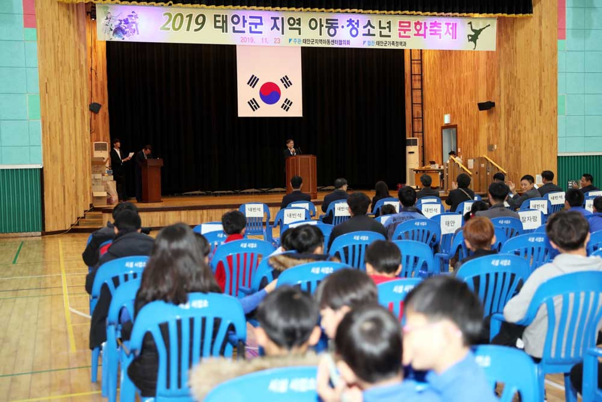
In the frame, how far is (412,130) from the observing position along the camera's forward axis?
776 inches

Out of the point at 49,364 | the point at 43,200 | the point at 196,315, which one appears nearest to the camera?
the point at 196,315

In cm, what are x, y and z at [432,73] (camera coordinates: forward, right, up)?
(1877, 382, 370)

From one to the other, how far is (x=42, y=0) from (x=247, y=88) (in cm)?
482

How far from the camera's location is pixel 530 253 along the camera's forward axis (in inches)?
188

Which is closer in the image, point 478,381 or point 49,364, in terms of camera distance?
point 478,381

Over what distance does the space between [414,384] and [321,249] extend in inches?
87.5

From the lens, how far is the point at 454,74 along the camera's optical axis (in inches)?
682

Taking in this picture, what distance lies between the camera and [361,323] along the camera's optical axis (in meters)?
1.48

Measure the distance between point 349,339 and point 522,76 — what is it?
570 inches

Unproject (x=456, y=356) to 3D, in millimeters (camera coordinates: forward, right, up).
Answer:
(1627, 393, -392)

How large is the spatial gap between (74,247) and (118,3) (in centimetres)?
430

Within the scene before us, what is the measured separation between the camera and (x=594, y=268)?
3.20 m

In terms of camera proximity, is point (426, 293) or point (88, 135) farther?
point (88, 135)

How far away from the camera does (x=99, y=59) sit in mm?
16594

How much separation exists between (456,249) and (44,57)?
29.9 ft

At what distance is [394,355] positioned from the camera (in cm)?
147

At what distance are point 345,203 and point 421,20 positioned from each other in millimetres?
6436

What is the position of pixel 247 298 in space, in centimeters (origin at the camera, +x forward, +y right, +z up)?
(333, -28, -50)

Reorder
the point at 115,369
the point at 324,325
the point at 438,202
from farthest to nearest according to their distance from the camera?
the point at 438,202, the point at 115,369, the point at 324,325

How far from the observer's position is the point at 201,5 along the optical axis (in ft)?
38.1

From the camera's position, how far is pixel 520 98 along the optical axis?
48.5 feet

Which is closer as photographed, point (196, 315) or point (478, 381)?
point (478, 381)
